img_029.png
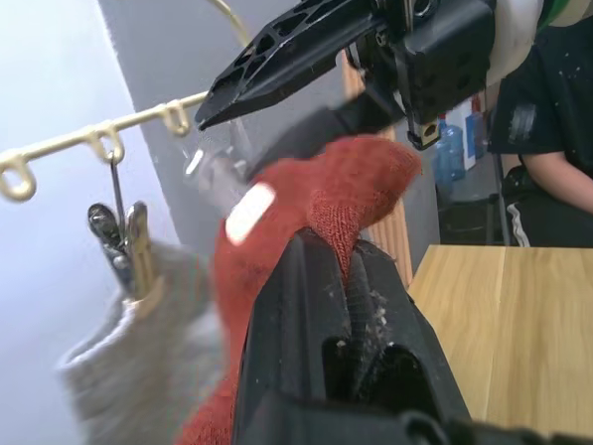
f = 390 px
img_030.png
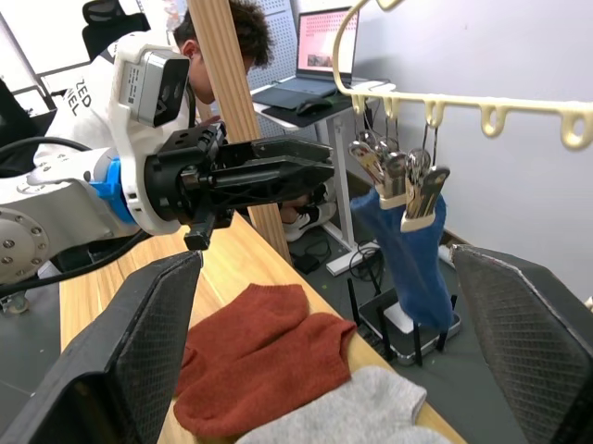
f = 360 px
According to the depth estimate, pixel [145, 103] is 20.1 cm from the camera.
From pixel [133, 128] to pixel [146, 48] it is 4.6 cm.
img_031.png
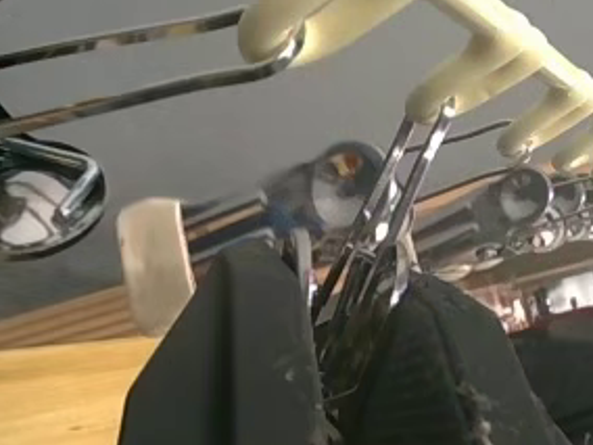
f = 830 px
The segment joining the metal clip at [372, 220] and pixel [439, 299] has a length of 1.6 cm.
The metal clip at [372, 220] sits 9.6 cm from the camera.
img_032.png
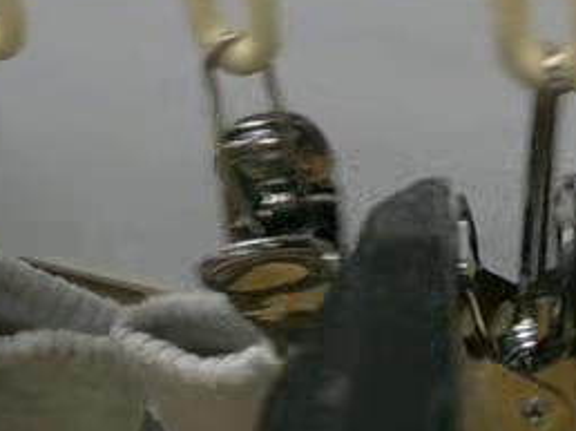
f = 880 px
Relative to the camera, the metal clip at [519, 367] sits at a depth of 11.3 cm.
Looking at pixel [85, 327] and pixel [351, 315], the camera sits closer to pixel [351, 315].
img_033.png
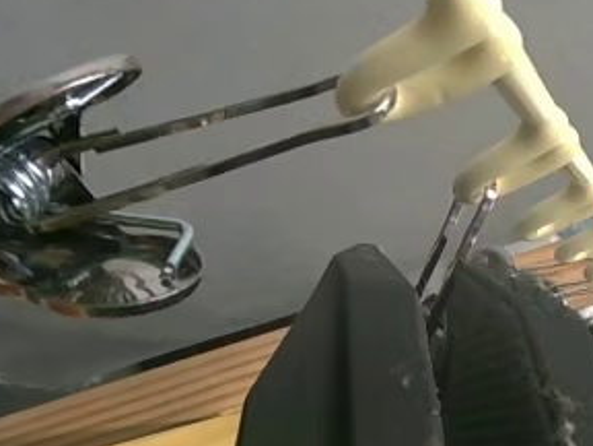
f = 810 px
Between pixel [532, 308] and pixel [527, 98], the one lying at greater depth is pixel [527, 98].
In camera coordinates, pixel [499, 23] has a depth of 11.2 cm.
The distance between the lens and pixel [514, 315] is 7.7 cm.
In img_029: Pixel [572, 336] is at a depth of 34.8 cm.
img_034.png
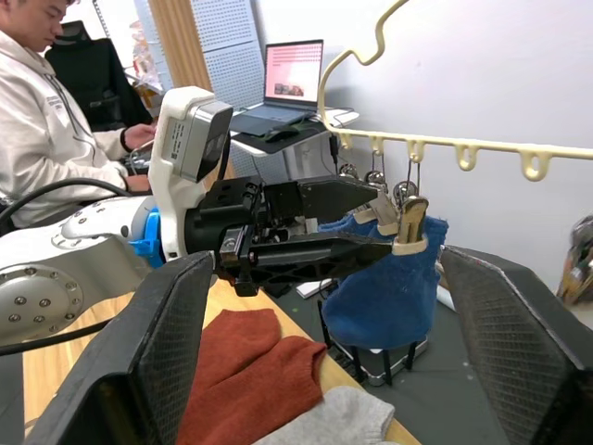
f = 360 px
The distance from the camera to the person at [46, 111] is 89.3 cm.
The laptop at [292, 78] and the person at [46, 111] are 80.1 cm apart.
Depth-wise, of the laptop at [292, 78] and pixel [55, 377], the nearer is pixel [55, 377].
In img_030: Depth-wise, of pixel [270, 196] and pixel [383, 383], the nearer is pixel [270, 196].
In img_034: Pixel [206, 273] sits 10.0 cm from the camera.
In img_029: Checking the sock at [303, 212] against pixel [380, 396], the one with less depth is pixel [380, 396].
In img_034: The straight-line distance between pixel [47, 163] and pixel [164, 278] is 98.8 cm.
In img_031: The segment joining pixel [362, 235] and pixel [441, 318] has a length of 1.8 cm.
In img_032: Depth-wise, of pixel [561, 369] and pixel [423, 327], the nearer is pixel [423, 327].
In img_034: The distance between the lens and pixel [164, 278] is 8.1 cm.
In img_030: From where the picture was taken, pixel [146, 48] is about 19.5 cm away.
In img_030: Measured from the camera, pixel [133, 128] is 21.0 cm away.
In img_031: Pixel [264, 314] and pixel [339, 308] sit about 1.7 cm from each other.
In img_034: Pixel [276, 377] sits 36.6 cm from the camera.
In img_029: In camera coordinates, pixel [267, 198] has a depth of 11.4 cm.
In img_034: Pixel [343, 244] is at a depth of 18.3 cm.
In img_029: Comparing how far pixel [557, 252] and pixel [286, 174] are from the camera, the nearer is pixel [286, 174].
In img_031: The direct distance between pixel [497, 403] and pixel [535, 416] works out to 0.3 cm.
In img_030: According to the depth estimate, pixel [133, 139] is 21.1 cm from the camera.
